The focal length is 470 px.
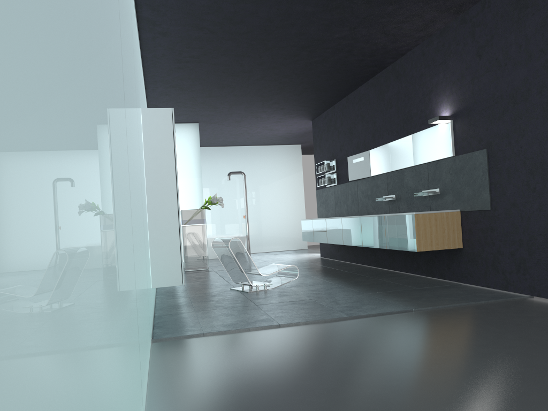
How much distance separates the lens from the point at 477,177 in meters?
6.44

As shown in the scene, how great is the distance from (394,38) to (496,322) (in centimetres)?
471

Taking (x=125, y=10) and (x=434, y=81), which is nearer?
(x=125, y=10)

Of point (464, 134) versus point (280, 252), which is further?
point (280, 252)

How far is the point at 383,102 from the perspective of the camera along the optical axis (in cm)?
899

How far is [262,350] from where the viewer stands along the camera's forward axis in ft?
13.4

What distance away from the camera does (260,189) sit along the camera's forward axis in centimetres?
1670

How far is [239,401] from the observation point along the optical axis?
2947mm

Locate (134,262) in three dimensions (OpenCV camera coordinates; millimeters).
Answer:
(-803, 269, 2733)

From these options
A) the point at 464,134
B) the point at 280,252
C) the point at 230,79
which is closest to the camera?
the point at 464,134

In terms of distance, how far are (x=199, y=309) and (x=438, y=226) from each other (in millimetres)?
3532

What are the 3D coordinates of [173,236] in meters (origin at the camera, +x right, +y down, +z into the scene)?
(-1.25, 0.26, 5.88)

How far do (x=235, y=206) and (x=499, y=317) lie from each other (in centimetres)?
1234

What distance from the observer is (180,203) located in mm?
12276

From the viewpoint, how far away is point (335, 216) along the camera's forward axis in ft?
38.5

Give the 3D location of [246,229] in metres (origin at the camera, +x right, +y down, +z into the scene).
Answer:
(-0.90, 0.47, 15.79)

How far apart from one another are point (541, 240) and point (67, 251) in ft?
18.9

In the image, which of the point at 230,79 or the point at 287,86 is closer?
the point at 230,79

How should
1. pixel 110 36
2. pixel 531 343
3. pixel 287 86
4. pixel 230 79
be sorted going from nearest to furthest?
pixel 110 36, pixel 531 343, pixel 230 79, pixel 287 86

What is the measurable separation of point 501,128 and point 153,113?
4351mm

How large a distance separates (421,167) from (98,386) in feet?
24.1

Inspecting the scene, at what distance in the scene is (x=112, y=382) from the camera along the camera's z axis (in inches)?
53.9

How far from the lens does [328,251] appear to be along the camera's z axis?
12.4 m
